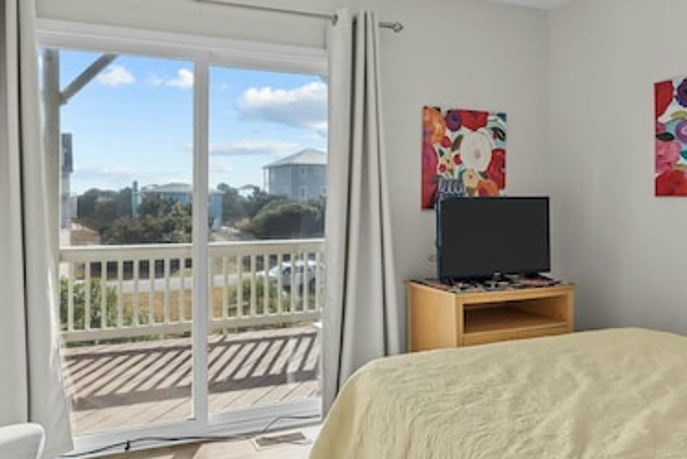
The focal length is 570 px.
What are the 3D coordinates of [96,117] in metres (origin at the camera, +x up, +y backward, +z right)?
(0.58, -2.84, -1.27)

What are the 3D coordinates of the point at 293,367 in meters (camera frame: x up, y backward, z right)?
(-0.82, -3.45, -0.31)

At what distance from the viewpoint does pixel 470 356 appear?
7.50 feet

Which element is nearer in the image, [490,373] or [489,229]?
[490,373]

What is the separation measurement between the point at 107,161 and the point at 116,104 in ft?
0.99

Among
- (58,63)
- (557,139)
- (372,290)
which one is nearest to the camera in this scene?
(58,63)

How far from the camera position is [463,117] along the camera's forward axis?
3.68 metres

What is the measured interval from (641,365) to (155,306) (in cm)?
229

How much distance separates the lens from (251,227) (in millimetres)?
3253

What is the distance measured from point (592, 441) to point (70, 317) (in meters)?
2.45

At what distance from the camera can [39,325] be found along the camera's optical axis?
2.53m

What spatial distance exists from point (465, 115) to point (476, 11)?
0.68m

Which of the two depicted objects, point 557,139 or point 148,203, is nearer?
point 148,203

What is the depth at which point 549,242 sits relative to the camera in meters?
3.75

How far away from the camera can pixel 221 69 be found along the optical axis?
3.11 meters

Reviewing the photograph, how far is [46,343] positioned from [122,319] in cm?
49

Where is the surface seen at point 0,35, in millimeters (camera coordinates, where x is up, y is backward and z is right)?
(880, -2461, -1559)

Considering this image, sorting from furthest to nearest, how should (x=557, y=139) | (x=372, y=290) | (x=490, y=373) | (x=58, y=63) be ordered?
(x=557, y=139), (x=372, y=290), (x=58, y=63), (x=490, y=373)

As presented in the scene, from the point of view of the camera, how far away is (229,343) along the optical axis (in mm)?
3269

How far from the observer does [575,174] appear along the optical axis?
380cm

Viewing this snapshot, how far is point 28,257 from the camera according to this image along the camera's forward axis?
2509 millimetres

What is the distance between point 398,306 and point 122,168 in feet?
5.82

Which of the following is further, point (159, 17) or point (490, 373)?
point (159, 17)
